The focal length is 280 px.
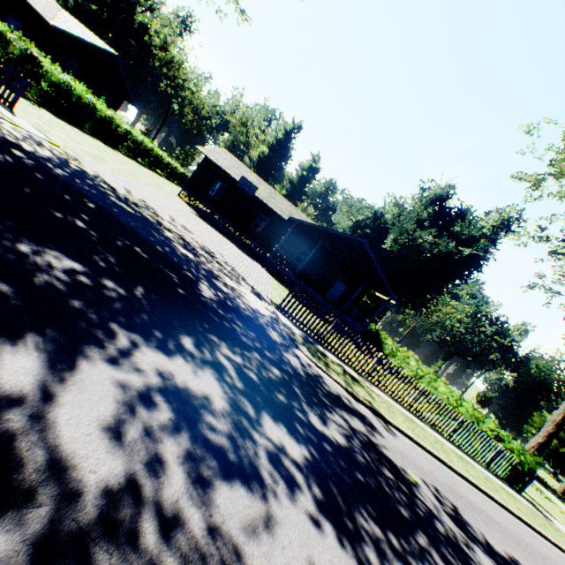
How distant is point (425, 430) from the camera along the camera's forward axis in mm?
10969

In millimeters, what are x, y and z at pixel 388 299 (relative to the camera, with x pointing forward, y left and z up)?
(23469, -8837, -1430)

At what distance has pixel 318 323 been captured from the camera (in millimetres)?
11859

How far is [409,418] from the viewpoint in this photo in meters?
10.9

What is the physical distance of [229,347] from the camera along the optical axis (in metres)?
5.58

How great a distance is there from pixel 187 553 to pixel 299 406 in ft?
11.6

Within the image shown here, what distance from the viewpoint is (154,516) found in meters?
2.15

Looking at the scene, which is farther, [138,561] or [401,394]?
[401,394]

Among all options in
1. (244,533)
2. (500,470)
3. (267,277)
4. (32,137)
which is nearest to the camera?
(244,533)

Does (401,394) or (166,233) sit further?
(401,394)

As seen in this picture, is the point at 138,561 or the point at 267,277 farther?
the point at 267,277

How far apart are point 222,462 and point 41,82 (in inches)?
938

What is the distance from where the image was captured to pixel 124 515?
2023 millimetres

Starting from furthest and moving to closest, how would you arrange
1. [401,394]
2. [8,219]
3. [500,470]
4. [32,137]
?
[500,470] > [401,394] > [32,137] > [8,219]

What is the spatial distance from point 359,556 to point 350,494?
893 millimetres

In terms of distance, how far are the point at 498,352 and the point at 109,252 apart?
300 feet

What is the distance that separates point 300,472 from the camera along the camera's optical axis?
12.3 ft

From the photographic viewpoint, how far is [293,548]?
2.72 m

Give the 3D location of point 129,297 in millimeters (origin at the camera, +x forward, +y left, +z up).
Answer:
(4645, 2518, -239)

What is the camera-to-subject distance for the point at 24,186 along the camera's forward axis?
5.53m

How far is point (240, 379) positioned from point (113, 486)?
9.00ft

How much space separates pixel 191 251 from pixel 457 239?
3556 cm

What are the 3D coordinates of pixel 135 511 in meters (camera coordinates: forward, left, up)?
(2.09, 1.09, -1.69)
